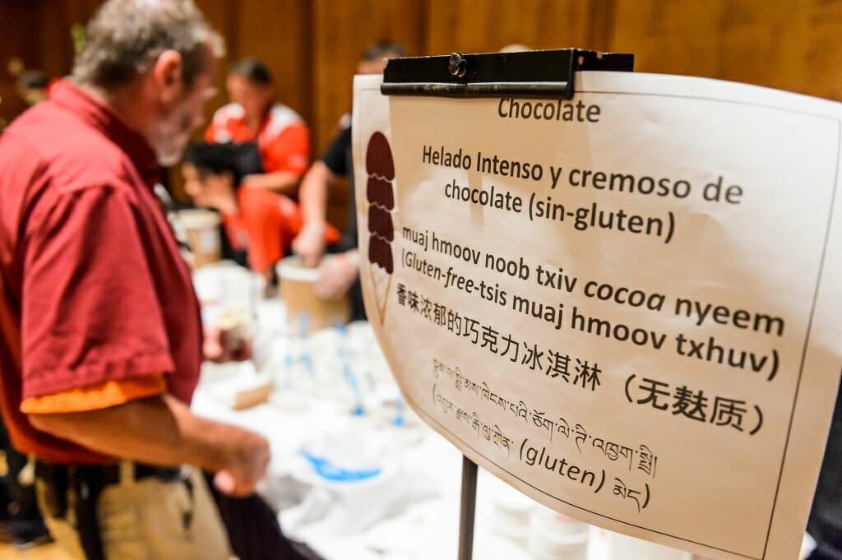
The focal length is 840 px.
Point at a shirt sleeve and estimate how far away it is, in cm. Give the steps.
Pixel: (89, 294)
Endpoints: (89, 188), (89, 384)
Apparent span = 384 - 188 = 196 px
Real span ~ 25.0 cm
Depth = focal length * real span / apparent span = 840 * 25.0 / 196 = 107.1 cm
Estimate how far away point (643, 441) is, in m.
0.692
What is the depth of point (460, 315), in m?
0.796
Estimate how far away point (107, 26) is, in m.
1.275
